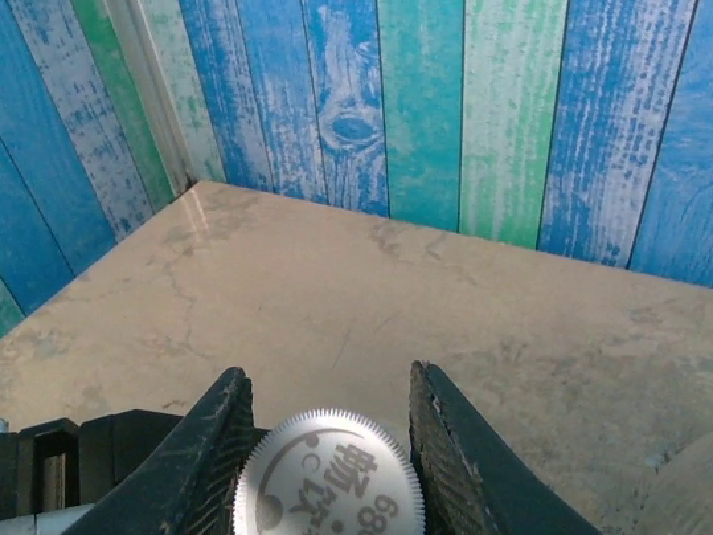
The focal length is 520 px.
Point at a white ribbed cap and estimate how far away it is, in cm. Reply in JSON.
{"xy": [326, 482], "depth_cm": 7.7}
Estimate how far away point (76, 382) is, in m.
0.53
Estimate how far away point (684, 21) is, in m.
0.42
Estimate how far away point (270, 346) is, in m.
0.53
